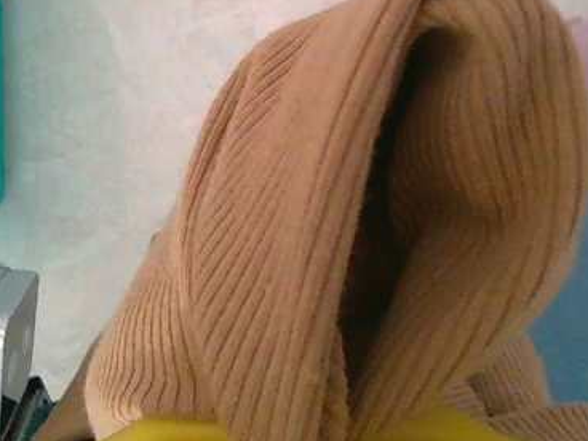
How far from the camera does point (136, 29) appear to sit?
1.487 feet

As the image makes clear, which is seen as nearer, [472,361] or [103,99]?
[472,361]

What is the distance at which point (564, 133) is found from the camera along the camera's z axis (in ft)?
0.21

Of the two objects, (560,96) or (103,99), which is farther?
(103,99)

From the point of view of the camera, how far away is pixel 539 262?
0.07 meters

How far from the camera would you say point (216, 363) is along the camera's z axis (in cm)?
6.3

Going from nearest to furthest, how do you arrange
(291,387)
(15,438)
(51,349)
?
(291,387), (15,438), (51,349)

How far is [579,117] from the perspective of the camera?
0.209ft

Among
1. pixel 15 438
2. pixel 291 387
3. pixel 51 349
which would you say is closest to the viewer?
pixel 291 387

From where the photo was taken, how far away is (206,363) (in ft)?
0.21

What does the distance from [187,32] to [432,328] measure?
1.343 feet

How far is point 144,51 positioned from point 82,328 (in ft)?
0.64

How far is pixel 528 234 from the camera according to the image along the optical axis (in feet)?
0.21

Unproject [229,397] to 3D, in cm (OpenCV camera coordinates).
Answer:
(-0.6, 1.7, 6.2)

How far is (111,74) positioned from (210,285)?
16.53 inches

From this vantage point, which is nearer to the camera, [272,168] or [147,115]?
[272,168]

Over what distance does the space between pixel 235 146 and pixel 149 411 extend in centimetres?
3.2

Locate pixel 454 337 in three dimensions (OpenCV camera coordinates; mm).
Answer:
(17, 12, 67)

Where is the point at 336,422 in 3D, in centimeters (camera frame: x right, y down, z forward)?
(0.4, 2.0, 6.3)

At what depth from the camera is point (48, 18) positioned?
0.48 m

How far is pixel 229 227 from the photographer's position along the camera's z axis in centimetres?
6.6

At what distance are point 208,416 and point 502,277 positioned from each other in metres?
0.04

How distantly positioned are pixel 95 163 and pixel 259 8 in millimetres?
158
